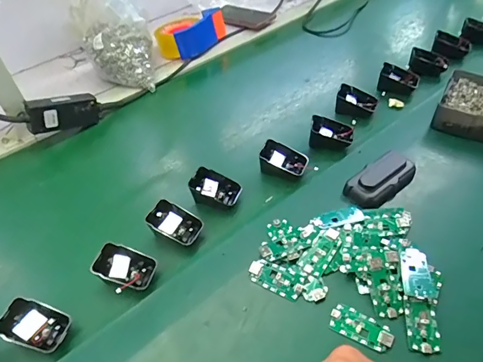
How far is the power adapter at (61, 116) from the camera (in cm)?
66.4
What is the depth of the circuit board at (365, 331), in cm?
41.0
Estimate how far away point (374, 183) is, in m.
0.519
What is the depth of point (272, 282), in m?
0.445
